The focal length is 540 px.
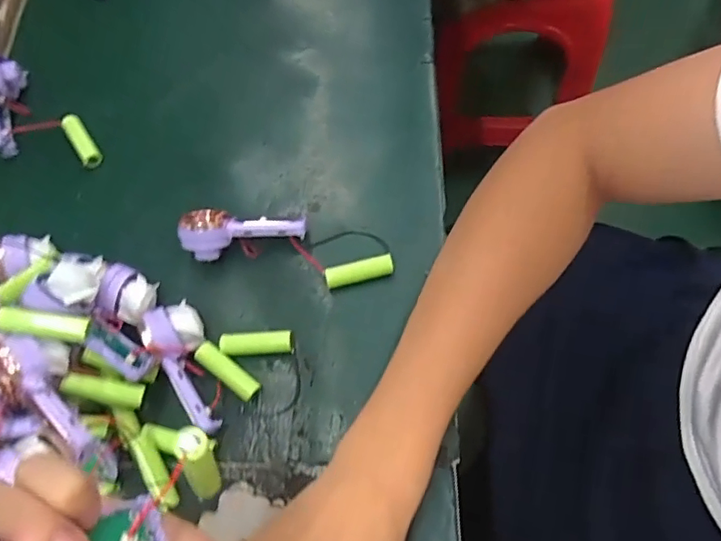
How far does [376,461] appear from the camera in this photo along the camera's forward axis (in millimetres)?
308

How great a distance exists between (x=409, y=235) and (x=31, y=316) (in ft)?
0.834

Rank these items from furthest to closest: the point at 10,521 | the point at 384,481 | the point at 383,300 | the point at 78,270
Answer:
the point at 383,300 → the point at 78,270 → the point at 384,481 → the point at 10,521

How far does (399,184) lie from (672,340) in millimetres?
298

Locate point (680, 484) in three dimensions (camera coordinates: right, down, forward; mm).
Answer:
(293, 196, 494)

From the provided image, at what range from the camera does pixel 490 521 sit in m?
0.531

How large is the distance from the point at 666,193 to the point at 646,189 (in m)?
0.011

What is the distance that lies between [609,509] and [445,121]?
84.0cm

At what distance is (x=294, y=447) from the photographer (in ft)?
1.171

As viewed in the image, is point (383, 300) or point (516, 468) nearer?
point (383, 300)

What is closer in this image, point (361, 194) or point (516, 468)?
point (361, 194)

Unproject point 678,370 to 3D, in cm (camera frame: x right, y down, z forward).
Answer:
(29.4, 9.2, 49.9)

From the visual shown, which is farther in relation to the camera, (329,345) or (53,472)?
(329,345)

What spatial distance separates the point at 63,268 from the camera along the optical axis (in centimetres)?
34.2

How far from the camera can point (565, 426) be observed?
0.538 m

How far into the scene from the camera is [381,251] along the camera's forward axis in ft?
1.320

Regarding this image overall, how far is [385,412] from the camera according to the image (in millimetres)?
321

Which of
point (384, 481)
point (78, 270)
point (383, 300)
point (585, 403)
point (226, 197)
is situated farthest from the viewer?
point (585, 403)

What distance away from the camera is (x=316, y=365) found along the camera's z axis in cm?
37.8

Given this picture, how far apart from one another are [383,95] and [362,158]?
0.065m

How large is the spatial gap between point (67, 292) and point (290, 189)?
177 mm

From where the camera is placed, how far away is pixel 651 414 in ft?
1.680

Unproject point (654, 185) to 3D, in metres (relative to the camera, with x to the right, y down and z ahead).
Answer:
(0.167, -0.048, 0.306)
